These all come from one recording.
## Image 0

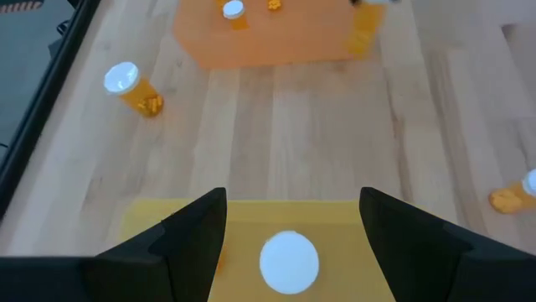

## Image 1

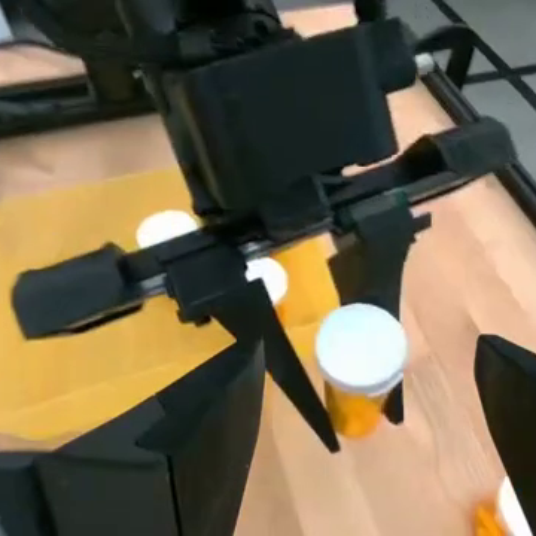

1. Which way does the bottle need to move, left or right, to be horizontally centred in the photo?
left
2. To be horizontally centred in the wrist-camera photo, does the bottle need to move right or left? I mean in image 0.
right
